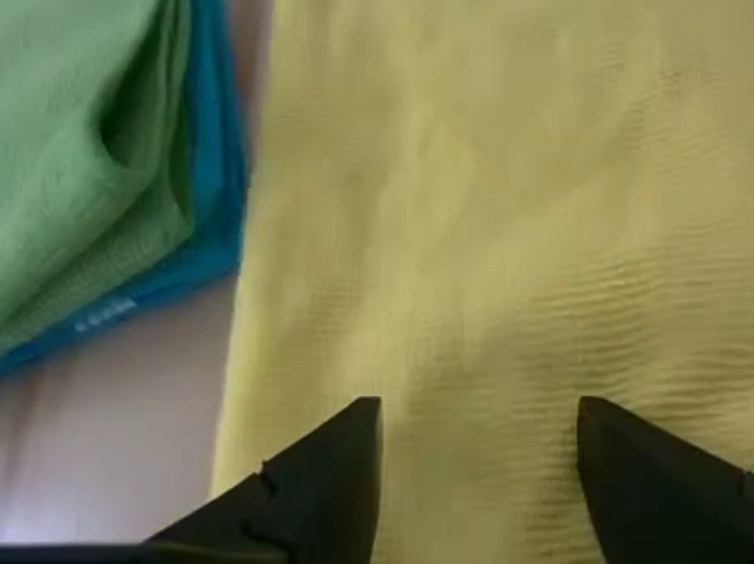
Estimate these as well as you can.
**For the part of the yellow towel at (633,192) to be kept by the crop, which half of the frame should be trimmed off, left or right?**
Left

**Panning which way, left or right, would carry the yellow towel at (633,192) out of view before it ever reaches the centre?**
Left

